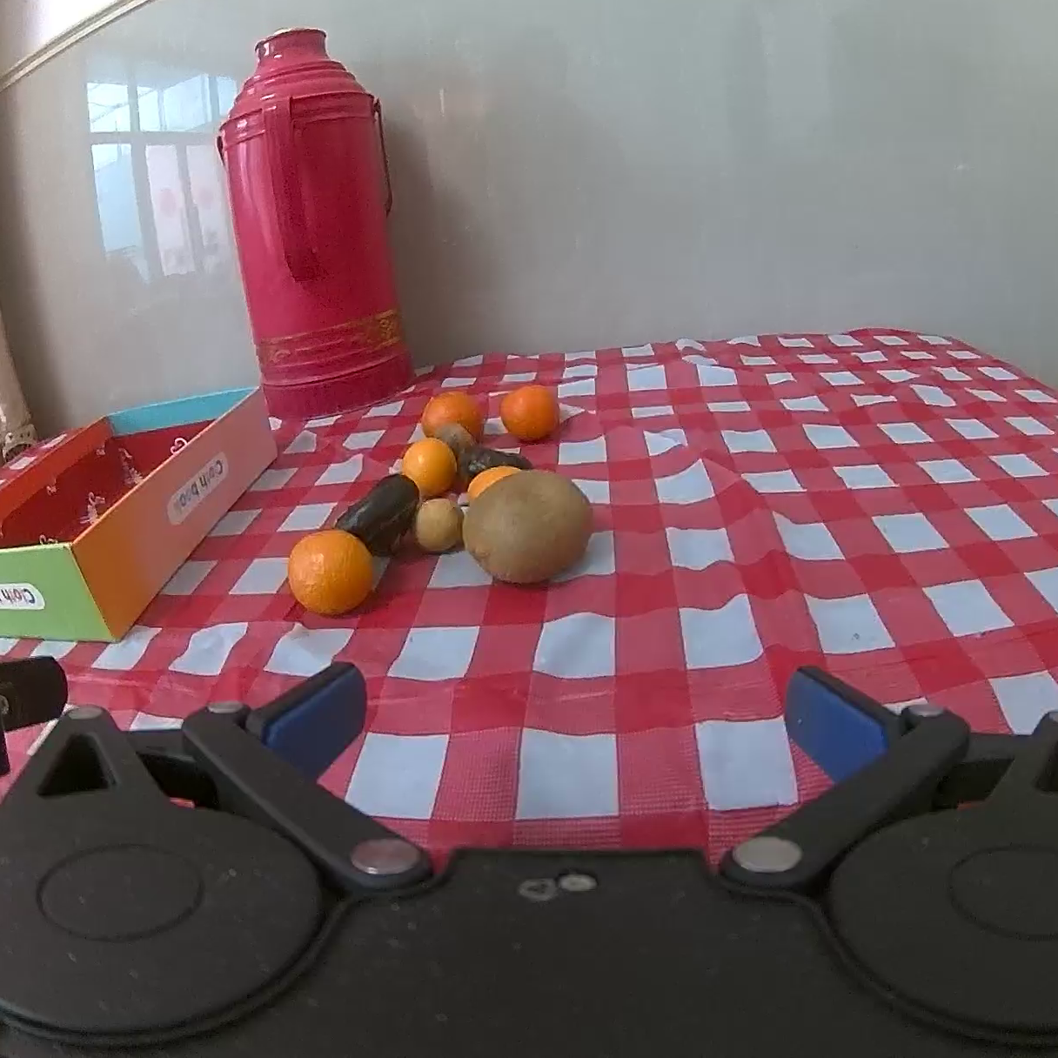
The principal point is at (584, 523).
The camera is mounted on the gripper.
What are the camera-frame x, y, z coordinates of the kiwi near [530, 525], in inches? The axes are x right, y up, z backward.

-0.8, -0.1, -10.5

